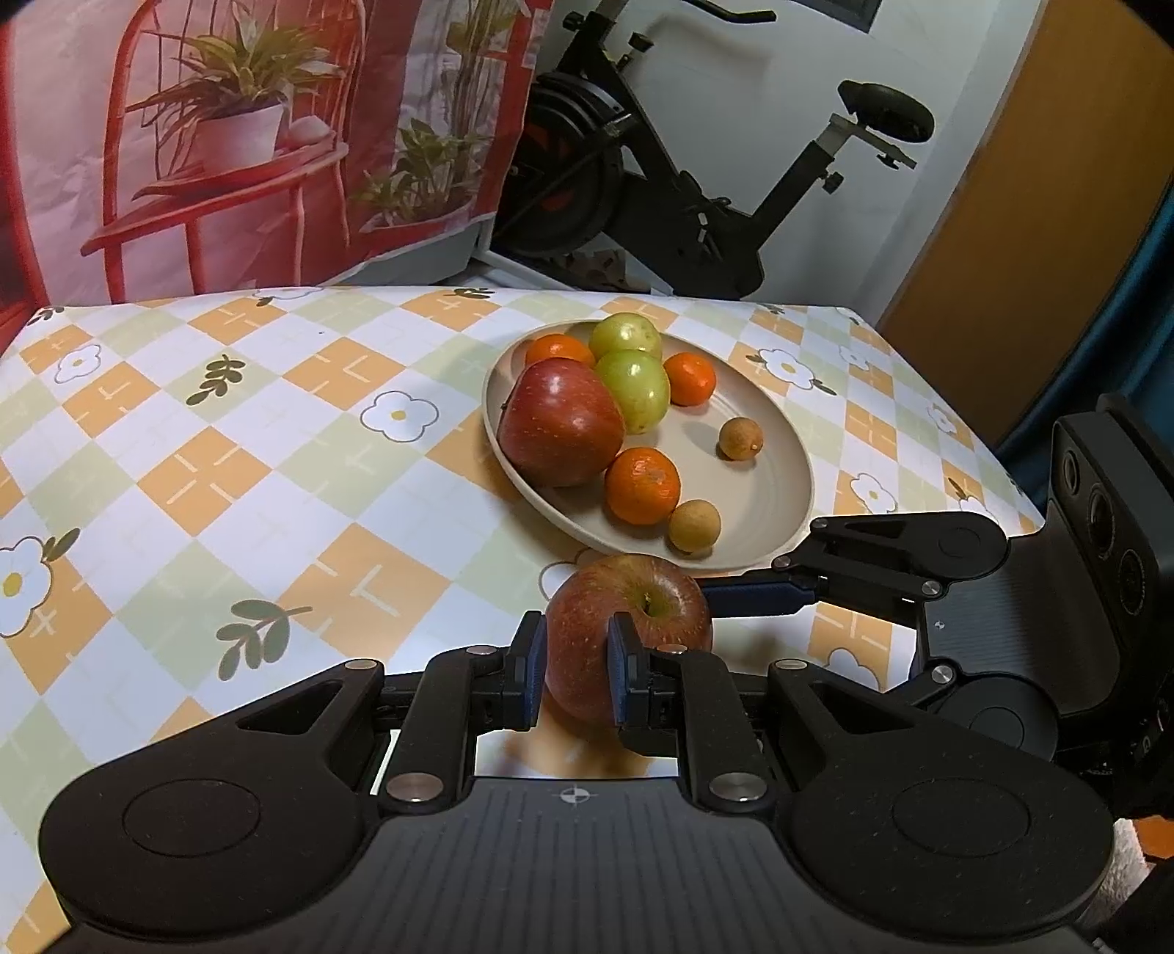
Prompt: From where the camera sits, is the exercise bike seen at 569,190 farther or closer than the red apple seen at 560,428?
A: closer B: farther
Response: B

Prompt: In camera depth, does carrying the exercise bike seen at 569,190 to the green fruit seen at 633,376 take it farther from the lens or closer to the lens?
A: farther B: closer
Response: B

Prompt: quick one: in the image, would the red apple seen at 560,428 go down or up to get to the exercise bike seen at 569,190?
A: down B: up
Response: B

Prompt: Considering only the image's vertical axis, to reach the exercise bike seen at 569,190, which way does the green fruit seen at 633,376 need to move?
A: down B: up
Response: B

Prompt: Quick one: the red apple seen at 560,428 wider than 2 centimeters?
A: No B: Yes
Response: B

